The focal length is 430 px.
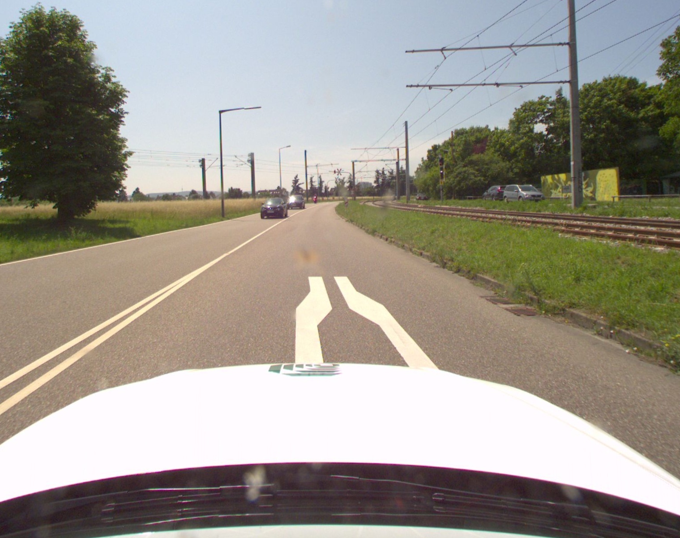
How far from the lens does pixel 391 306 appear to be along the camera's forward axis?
6617 mm

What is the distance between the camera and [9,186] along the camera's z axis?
19.4m

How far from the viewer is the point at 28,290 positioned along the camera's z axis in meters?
7.47

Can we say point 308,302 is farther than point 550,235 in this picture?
No

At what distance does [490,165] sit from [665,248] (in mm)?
54632

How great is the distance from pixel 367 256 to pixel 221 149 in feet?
82.4

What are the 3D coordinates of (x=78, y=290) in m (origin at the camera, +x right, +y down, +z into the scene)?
(-4.71, 0.39, 7.51)

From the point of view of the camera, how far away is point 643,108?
5394 centimetres

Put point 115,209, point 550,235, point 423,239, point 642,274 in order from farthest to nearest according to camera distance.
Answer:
point 115,209 > point 423,239 > point 550,235 > point 642,274

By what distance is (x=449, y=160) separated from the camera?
215 ft

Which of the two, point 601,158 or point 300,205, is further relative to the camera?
point 601,158

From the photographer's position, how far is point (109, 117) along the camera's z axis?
63.5 feet

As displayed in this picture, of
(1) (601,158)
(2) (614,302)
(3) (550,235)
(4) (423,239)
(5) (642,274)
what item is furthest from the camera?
(1) (601,158)

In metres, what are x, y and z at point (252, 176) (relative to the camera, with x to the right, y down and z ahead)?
(-12.01, -12.26, 56.57)

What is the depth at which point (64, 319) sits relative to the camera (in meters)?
5.75

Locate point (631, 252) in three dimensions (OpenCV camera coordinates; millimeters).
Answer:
(4535, -308, 7383)

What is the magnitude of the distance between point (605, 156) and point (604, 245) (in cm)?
5533

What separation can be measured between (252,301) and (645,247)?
21.3 ft

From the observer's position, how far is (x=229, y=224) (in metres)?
26.8

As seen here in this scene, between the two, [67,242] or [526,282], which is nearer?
[526,282]

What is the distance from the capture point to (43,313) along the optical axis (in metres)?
5.95

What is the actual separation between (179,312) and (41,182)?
1702 cm

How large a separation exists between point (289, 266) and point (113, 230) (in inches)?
576
